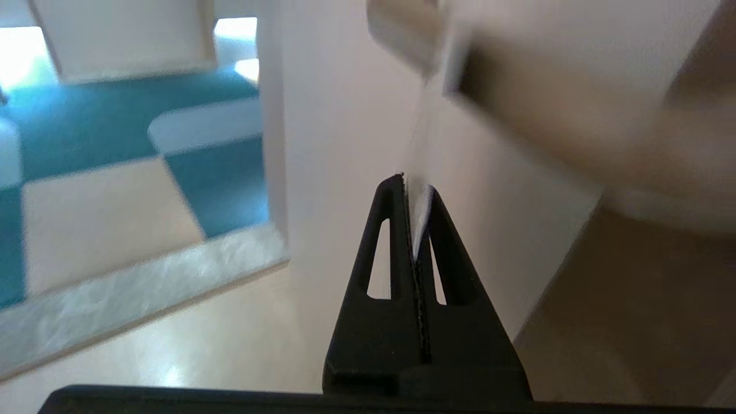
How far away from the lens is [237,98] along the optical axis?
234.9 cm

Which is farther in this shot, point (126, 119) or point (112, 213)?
point (126, 119)

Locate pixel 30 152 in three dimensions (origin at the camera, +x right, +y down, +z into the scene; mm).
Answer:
(-1584, -261, 1722)

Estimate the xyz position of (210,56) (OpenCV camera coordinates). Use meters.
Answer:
(-1.180, -1.136, 2.758)

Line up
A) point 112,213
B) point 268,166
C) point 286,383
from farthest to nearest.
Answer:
point 112,213
point 268,166
point 286,383

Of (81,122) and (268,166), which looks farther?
(81,122)

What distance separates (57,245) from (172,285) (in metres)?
0.49

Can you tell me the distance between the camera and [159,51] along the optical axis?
2583 mm

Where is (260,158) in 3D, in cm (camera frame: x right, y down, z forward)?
(-53.4, -24.4, 182.8)

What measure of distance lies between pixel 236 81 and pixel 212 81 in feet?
0.52

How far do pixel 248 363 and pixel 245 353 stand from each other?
3.2 centimetres

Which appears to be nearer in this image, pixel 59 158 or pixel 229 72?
pixel 59 158

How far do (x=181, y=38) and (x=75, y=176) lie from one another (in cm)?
145.8

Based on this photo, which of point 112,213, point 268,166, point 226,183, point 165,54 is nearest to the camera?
point 268,166

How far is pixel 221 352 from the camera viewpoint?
1056mm

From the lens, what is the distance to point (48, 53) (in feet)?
7.44

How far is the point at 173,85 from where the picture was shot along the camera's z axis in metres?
2.44

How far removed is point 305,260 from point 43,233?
3.574 ft

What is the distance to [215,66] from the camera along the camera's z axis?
9.014ft

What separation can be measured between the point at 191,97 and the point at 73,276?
1.46 m

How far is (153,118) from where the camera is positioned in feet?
6.79

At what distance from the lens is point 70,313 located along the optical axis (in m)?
1.09

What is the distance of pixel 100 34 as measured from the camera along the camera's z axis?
236.3 cm
